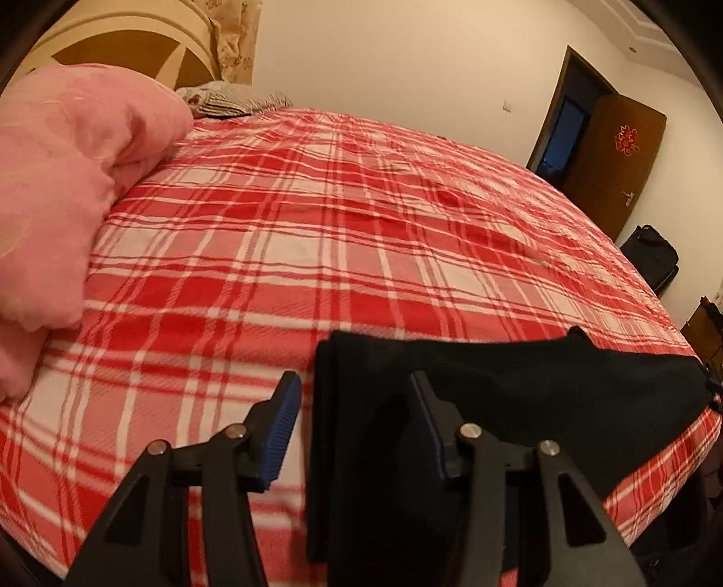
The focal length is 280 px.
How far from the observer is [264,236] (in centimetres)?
23.3

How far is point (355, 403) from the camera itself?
5.13 inches

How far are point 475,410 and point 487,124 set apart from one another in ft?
8.334

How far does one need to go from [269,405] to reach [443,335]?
0.473ft

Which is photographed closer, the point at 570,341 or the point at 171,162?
the point at 570,341

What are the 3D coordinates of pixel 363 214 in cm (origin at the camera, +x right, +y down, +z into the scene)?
(1.2, -10.5, 30.0)

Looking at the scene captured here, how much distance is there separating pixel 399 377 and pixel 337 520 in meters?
0.079

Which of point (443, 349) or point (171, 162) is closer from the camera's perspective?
point (443, 349)

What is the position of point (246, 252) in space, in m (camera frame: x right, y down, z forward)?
(-0.088, -0.046, 0.213)

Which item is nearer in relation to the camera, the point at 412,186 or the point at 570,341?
the point at 570,341

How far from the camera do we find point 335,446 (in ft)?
0.388

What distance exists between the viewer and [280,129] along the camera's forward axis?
54.2 cm

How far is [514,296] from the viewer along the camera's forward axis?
258mm

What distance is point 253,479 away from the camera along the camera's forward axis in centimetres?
6.1

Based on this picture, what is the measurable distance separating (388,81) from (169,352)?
2.213m

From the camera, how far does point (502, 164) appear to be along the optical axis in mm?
1099

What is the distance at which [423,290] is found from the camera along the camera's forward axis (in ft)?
0.755
